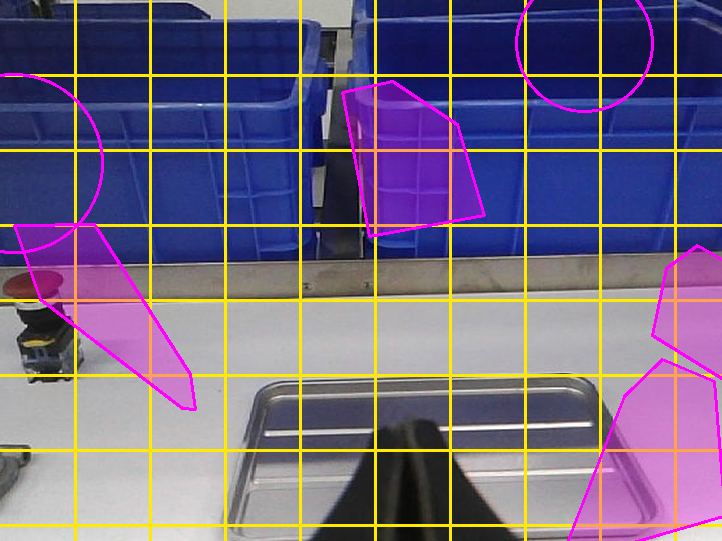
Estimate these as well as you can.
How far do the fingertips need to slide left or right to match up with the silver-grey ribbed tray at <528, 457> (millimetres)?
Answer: right: 78
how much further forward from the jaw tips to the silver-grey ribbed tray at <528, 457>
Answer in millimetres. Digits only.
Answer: 240
